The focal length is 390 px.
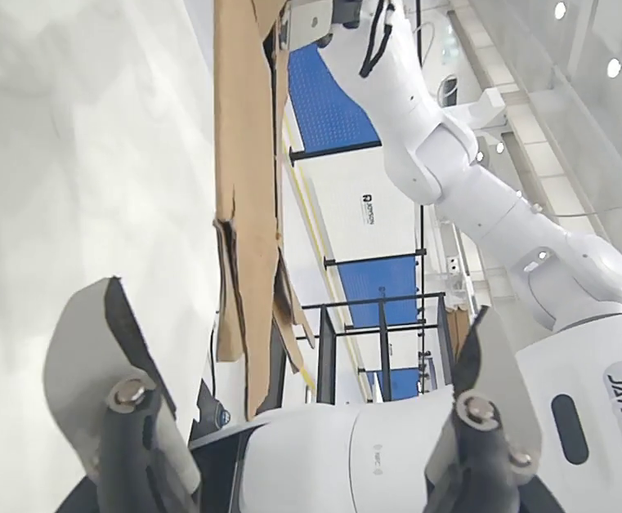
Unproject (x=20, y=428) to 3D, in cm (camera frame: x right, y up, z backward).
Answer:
(-17.9, -10.4, -22.3)

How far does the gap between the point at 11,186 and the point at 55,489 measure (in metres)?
0.20

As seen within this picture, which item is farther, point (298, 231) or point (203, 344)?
point (298, 231)

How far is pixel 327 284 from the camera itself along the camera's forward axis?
13.679ft

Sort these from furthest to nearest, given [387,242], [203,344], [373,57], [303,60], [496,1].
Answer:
[496,1]
[387,242]
[303,60]
[203,344]
[373,57]

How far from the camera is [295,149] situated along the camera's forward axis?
140.68 inches

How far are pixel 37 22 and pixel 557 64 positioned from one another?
6204 mm

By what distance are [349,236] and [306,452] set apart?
140.28 inches

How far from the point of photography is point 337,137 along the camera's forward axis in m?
3.48

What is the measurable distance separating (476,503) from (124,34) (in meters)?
0.47

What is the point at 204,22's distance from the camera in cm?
218.7

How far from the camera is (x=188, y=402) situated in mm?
425

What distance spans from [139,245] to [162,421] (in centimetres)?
33.0

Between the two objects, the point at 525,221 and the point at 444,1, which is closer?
the point at 525,221

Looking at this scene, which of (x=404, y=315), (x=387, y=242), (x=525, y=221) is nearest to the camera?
(x=525, y=221)

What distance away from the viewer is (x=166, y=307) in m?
0.41

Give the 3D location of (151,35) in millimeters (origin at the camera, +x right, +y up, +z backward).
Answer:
(-174, 241, -449)

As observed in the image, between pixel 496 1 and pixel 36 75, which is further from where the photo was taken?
pixel 496 1

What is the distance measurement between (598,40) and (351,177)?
126.05 inches

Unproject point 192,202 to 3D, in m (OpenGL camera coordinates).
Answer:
(-0.150, 0.068, -0.507)

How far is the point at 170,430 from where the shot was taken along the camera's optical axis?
82mm

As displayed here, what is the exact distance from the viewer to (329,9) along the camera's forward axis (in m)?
0.23

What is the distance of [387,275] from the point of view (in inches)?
153.67
